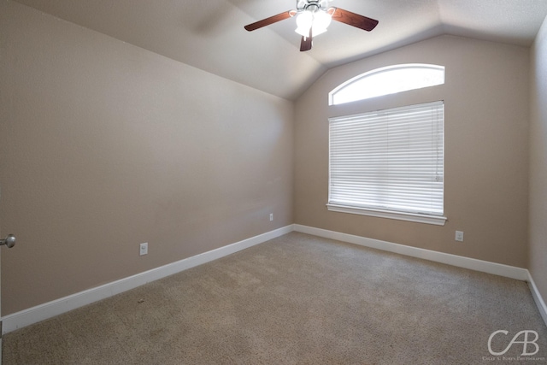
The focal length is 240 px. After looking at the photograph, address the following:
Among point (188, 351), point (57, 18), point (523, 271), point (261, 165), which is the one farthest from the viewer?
point (261, 165)

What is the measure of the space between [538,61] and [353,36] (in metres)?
1.76

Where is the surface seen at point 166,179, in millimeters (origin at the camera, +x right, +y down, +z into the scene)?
(-1200, -29, 2703)

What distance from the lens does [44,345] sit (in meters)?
1.66

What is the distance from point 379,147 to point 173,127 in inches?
111

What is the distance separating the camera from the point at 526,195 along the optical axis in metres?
2.54

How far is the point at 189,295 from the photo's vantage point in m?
2.33

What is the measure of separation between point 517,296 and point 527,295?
0.34ft

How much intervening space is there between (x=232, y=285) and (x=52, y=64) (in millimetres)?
2513

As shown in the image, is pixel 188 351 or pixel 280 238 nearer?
pixel 188 351

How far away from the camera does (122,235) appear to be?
240cm

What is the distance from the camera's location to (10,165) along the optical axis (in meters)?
1.81

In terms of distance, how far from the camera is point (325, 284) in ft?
8.29

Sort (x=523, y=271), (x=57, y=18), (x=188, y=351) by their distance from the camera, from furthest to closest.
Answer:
(x=523, y=271) > (x=57, y=18) > (x=188, y=351)

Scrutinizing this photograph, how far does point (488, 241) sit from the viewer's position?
2.76 metres

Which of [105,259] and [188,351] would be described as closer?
[188,351]

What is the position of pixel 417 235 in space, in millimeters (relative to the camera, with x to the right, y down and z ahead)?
(1934, 711, 3244)

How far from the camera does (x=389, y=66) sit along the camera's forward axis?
11.1 feet

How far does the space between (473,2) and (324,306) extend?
9.76 ft

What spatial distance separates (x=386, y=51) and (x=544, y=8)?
163 cm

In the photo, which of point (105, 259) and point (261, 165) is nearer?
point (105, 259)

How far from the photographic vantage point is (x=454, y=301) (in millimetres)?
2199

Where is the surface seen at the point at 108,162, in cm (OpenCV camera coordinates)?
(-156, -19, 228)
